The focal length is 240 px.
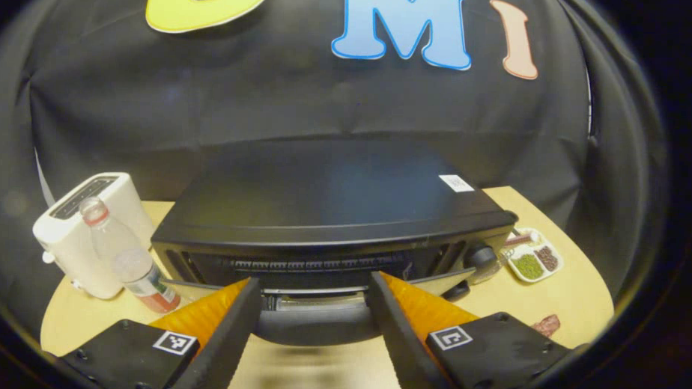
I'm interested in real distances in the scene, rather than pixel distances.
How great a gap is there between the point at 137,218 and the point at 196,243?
0.313m

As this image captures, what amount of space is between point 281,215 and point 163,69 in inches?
17.84

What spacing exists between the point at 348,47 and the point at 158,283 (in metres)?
0.541

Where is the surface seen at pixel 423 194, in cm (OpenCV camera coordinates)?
(7.9, 0.1, 23.6)

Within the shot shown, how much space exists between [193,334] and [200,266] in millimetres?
149

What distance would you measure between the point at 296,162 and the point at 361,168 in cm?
8.2

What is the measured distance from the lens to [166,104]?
0.363 meters

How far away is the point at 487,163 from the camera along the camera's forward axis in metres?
0.623

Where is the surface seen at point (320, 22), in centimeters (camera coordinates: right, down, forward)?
(-3.4, -37.4, 34.8)

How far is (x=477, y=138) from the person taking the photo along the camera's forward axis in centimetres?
56.5

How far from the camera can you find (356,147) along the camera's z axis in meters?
0.348

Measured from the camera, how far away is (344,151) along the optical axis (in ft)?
1.096

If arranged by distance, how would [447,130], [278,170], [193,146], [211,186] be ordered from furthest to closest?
[447,130] → [193,146] → [278,170] → [211,186]

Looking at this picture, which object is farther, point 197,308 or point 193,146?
point 193,146

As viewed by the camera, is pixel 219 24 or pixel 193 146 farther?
pixel 193 146

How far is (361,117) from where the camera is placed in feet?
1.578

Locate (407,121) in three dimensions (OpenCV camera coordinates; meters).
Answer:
(0.144, -0.182, 0.505)

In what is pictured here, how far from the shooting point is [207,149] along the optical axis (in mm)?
450

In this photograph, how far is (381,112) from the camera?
1.584ft

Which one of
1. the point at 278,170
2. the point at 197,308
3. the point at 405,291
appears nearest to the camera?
the point at 197,308

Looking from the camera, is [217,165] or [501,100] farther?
[501,100]

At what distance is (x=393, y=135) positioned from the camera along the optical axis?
1.700 feet

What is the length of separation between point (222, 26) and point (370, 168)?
1.359ft
